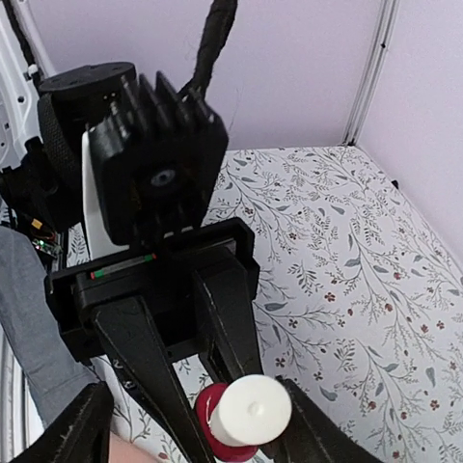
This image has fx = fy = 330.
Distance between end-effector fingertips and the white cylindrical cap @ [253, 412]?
27 mm
